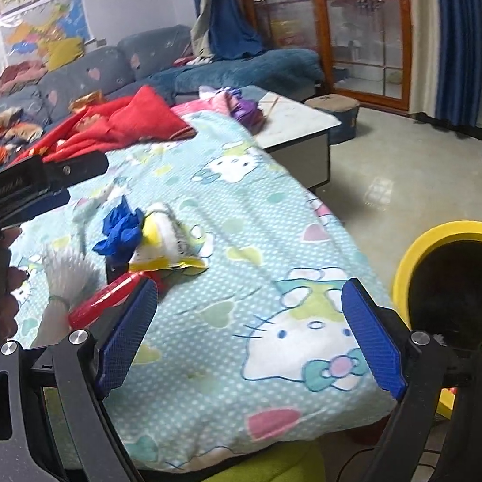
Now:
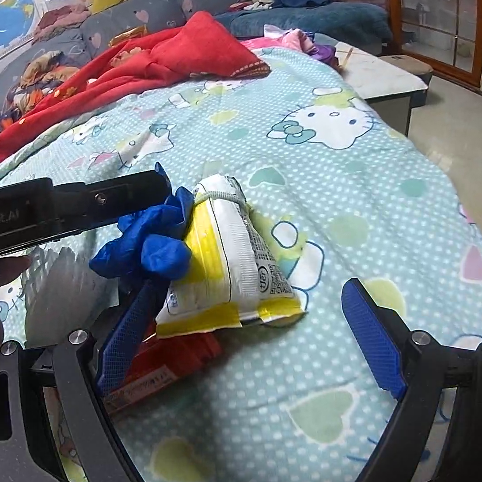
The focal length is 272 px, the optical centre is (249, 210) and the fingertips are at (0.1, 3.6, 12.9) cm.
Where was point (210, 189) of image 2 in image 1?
[153, 208]
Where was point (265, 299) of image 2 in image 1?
[183, 258]
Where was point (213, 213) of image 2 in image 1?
[155, 218]
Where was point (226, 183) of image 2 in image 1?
[163, 205]
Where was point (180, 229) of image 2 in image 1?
[138, 226]
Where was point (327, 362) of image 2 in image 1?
[218, 288]
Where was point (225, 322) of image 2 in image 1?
[163, 266]
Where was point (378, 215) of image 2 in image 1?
[250, 215]
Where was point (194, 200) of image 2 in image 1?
[145, 214]
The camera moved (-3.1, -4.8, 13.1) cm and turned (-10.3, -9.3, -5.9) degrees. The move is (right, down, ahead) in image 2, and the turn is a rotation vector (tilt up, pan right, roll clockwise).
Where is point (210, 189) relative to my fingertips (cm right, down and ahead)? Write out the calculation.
Match in image 1: (153, 208)
Lens distortion: small
With the camera's turn undone = (153, 208) rotated by (10.3, 9.3, 5.9) degrees = (202, 152)
Shift in y = 152 − 189 = -37 px
Pixels from centre = 152 − 210 = -58 px
Depth = (focal length × move down − pixels from centre × move ahead) / shift = (272 × (-4.8) − (-58) × 13.1) / (-37) = (-1305.6 − (-759.8)) / (-37) = -545.8 / (-37) = 14.8 cm
Right of the camera = (x − centre x) × depth / focal length = (210 − 249) × 14.8 / 272 = -2.1 cm
Down from the camera = (y − centre y) × depth / focal length = (189 − 210) × 14.8 / 272 = -1.1 cm
Offset = (right, down, depth) − fingertips = (-2.1, -1.1, 14.8) − (0.1, 3.6, 12.9) = (-2.2, -4.7, 1.9) cm
Is that point where the fingertips would close? no
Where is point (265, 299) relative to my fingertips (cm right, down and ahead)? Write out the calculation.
Match in image 1: (183, 258)
Lens distortion: small
With the camera's turn undone = (183, 258) rotated by (10.3, 9.3, 5.9) degrees = (227, 203)
Shift in y = 203 − 299 = -96 px
Pixels from centre = 203 − 210 = -7 px
Depth = (focal length × move down − pixels from centre × move ahead) / shift = (272 × (-4.8) − (-7) × 13.1) / (-96) = (-1305.6 − (-91.7)) / (-96) = -1213.9 / (-96) = 12.6 cm
Right of the camera ≈ 0.8 cm
Down from the camera ≈ 4.3 cm
Offset = (right, down, depth) − fingertips = (0.8, 4.3, 12.6) − (0.1, 3.6, 12.9) = (0.7, 0.7, -0.3) cm
Is that point where the fingertips would close? yes
